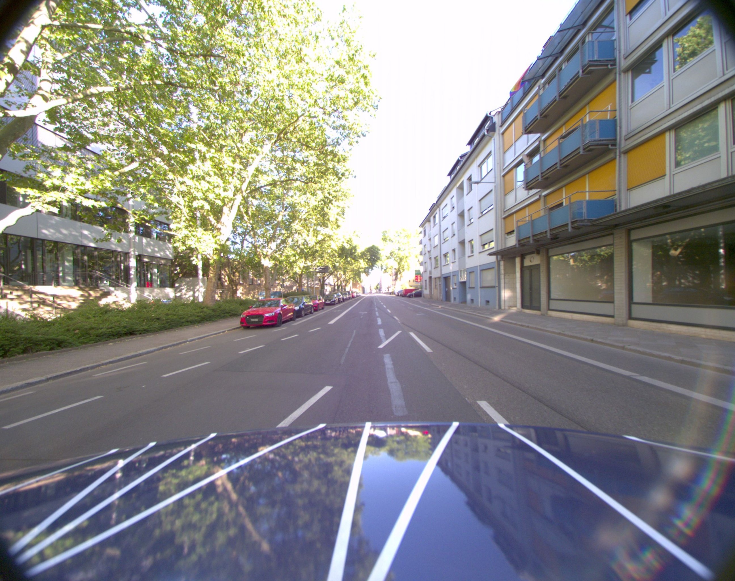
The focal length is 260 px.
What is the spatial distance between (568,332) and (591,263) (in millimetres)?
5996

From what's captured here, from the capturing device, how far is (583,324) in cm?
1061

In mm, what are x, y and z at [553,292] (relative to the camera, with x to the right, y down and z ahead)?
(9136, -36, 12794)

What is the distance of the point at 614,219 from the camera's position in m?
8.24

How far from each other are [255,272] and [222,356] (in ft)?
164

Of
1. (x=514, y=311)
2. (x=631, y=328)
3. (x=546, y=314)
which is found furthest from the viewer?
(x=514, y=311)

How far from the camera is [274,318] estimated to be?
1212 cm

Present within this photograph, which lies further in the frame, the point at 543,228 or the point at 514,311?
the point at 514,311

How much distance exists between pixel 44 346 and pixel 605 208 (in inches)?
692

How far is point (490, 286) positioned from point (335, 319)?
11.7 metres

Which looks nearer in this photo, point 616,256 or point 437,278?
point 616,256

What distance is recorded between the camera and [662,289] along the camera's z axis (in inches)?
501

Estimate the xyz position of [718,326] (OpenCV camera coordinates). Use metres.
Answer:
(8.91, 0.86, 6.57)

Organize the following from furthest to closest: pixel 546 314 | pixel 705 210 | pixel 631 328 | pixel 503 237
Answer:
pixel 503 237 → pixel 546 314 → pixel 631 328 → pixel 705 210

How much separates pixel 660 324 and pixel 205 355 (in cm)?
1373

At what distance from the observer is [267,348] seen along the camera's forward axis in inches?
325

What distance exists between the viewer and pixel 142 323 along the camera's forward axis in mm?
10339

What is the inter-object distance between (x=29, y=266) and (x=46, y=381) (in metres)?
19.7

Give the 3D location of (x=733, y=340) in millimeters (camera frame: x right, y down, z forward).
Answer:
(8859, 1140, 6274)

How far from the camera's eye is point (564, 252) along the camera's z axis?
11777 millimetres

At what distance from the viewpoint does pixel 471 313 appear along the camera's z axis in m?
17.3

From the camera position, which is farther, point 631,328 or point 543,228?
point 543,228

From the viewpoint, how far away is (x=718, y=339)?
6502 millimetres
